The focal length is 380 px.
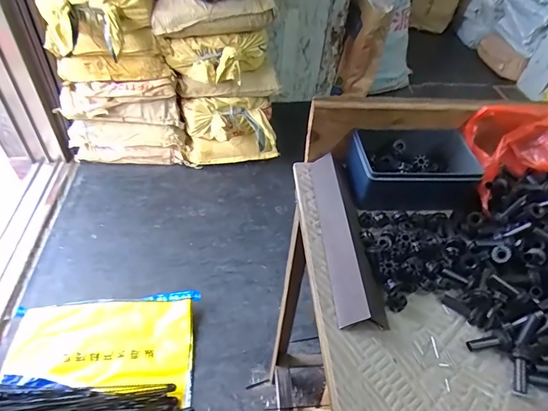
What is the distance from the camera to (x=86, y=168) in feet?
6.146

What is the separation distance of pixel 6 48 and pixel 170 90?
0.612m

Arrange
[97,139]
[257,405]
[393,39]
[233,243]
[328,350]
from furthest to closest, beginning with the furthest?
[393,39], [97,139], [233,243], [257,405], [328,350]

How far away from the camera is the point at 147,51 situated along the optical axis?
1580 millimetres

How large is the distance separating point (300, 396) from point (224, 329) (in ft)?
1.021

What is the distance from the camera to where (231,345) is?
3.949 feet

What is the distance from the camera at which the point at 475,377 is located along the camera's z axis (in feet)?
1.148

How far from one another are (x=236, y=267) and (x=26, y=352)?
2.316 ft

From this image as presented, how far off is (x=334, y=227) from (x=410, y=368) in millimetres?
164

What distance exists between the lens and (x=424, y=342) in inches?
14.57

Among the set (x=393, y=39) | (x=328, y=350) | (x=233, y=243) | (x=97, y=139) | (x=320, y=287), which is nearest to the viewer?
(x=328, y=350)

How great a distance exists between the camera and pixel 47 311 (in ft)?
4.143

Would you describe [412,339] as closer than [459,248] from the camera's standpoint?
Yes

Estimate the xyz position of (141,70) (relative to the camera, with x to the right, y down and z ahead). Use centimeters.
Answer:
(-57.1, -58.5, 165.0)

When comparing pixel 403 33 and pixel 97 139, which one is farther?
pixel 403 33

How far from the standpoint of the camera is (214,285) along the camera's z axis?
4.508 ft

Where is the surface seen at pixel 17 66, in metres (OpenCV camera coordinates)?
(-1.027, -0.557, 1.533)

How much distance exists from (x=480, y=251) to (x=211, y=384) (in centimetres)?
94.4

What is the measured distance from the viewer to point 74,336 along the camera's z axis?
1.199m

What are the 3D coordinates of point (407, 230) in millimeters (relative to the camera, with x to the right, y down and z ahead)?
(158, 30, 454)

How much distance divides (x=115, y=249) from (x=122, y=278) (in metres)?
0.131

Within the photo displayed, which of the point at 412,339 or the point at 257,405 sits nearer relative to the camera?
the point at 412,339

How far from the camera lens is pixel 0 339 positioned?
120.4 cm
